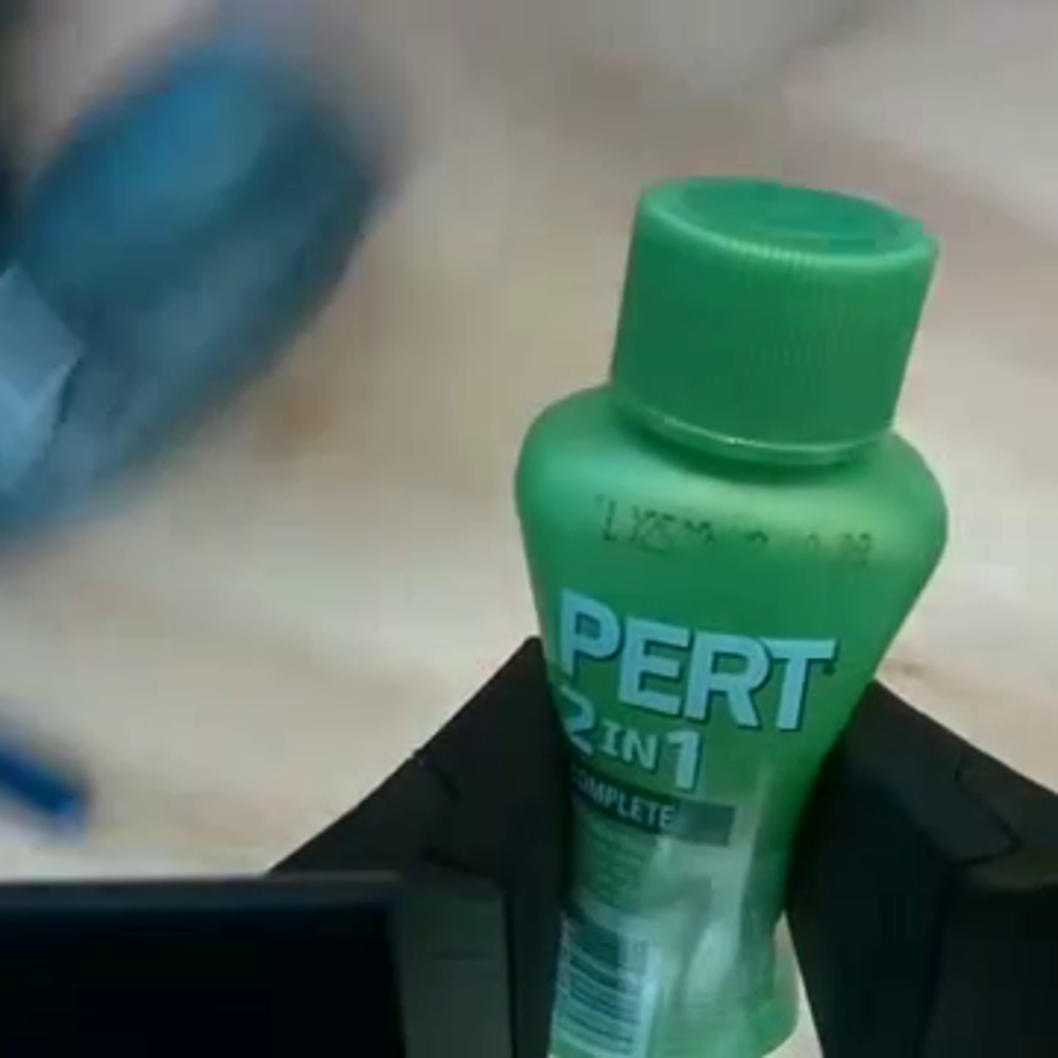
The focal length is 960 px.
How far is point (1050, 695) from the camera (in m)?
0.22
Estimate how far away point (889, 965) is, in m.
0.07
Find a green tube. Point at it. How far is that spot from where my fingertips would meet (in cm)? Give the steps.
Where the fingertips would meet: pixel (680, 687), depth ≈ 10.9 cm
Green tube: pixel (727, 498), depth ≈ 6.8 cm
Forward = object depth − fingertip depth = 6.8 − 10.9 = -4.1 cm
Right of the fingertips ≈ -0.1 cm
Down from the fingertips ≈ -2.0 cm
Distance = √(forward² + right² + down²) = √((-4.1)² + (-0.1)² + (-2.0)²) = 4.6 cm
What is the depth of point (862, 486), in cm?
6.9
